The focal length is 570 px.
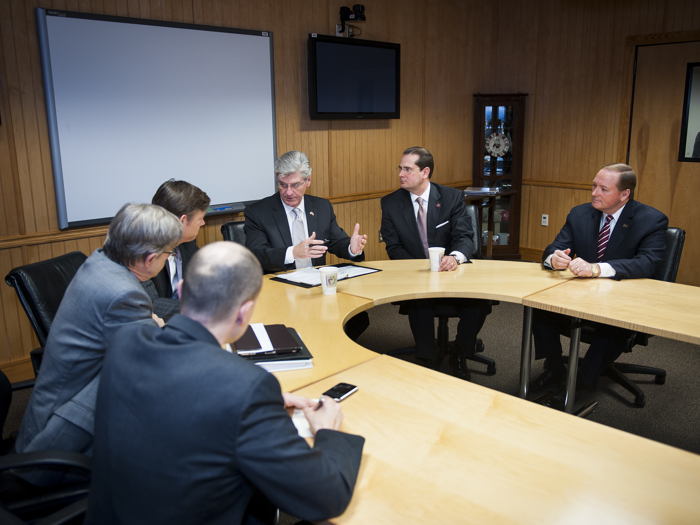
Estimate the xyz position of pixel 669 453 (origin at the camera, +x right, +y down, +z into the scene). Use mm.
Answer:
(802, 479, 1415)

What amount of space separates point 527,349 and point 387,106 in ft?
10.5

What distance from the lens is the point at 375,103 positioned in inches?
207

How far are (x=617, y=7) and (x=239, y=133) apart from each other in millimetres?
3997

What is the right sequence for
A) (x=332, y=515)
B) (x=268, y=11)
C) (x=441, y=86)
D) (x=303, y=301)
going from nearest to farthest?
1. (x=332, y=515)
2. (x=303, y=301)
3. (x=268, y=11)
4. (x=441, y=86)

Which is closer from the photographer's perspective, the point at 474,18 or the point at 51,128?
the point at 51,128

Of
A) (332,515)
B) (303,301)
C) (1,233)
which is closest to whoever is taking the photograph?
(332,515)

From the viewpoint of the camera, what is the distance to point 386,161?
18.3 feet

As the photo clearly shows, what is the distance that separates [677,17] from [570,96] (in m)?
1.18

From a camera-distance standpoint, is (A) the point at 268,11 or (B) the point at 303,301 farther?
(A) the point at 268,11

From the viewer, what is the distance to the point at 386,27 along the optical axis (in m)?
5.34

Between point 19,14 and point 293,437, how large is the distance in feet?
10.6

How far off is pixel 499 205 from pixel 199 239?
3.65 m

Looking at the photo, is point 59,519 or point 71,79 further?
point 71,79

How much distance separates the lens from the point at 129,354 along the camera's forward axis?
120 centimetres

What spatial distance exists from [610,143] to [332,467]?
18.3 feet

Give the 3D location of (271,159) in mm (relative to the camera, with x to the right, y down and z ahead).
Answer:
(-625, -823, 4569)

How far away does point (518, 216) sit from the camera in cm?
651

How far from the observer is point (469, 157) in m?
6.59

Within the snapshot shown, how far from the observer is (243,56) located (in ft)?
14.1

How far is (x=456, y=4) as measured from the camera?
5999mm

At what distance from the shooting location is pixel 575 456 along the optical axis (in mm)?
1412

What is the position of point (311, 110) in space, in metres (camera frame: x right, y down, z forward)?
(-0.32, -1.27, 4.75)
